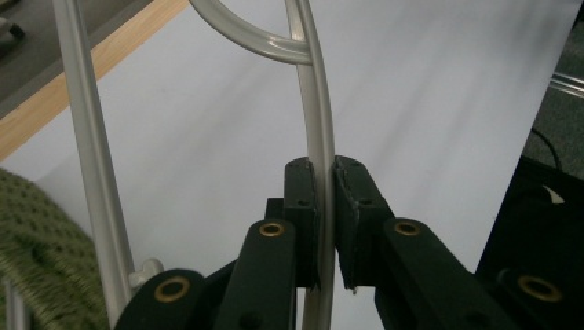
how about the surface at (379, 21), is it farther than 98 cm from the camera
no
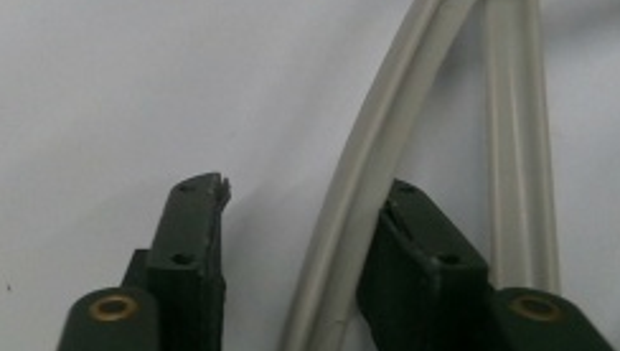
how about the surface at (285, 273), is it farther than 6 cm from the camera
yes
